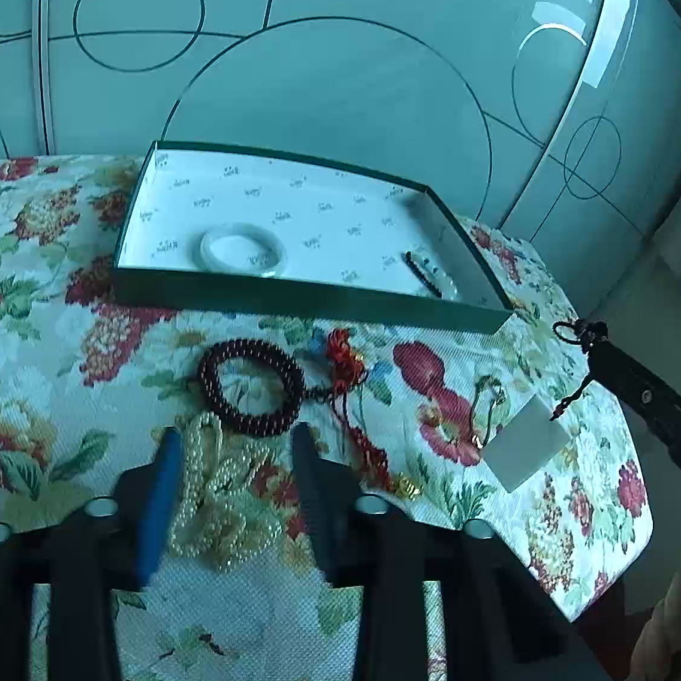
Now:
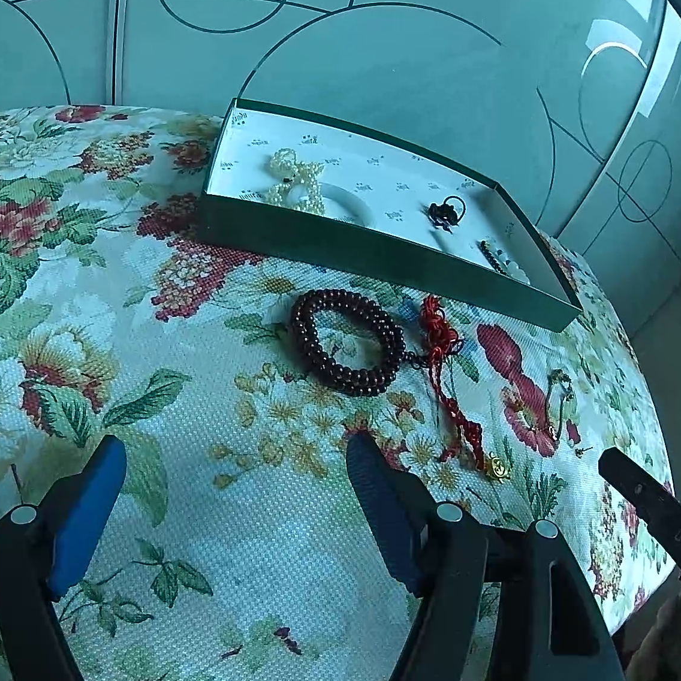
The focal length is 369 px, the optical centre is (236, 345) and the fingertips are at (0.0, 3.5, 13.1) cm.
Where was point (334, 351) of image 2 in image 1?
[240, 397]
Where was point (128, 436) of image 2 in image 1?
[70, 489]
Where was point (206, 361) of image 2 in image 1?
[126, 419]
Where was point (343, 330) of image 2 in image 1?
[250, 374]
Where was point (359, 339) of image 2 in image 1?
[265, 381]
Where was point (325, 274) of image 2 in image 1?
[235, 320]
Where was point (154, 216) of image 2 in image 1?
[79, 282]
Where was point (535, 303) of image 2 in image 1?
[458, 314]
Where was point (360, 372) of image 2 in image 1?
[261, 417]
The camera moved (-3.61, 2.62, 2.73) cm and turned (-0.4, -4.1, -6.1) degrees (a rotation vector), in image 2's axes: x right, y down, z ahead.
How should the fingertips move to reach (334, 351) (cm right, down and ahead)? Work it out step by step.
In image 1: (240, 397)
Lens distortion: small
Corrected for the turn = (240, 397) rotated by (0.4, 4.1, 6.1) degrees = (261, 396)
Parallax in x = 261 - 334 = -73 px
Pixels from centre = 261 - 236 = 25 px
Depth = (focal length * move right - pixels from centre * move ahead) / parallax = (369 * (-3.61) - 25 * 2.73) / (-73) = (-1332.09 - 68.25) / (-73) = -1400.34 / (-73) = 19.2 cm
Right of the camera = (x - centre x) * depth / focal length = (334 - 236) * 19.2 / 369 = 5.1 cm
Down from the camera = (y - centre y) * depth / focal length = (351 - 345) * 19.2 / 369 = 0.3 cm
From the fingertips = (right, down, depth) - fingertips = (5.1, 0.3, 19.2) - (0.0, 3.5, 13.1) = (5.1, -3.2, 6.1) cm
Between the fingers? no
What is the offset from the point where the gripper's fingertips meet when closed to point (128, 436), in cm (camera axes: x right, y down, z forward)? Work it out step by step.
In image 1: (70, 489)
Lens distortion: too large to triangulate
Depth ~ 14.2 cm
Right of the camera ~ -4.4 cm
Down from the camera ~ 3.7 cm
From the fingertips = (right, down, depth) - fingertips = (-4.4, 3.7, 14.2) - (0.0, 3.5, 13.1) = (-4.4, 0.2, 1.1) cm
Between the fingers? maybe
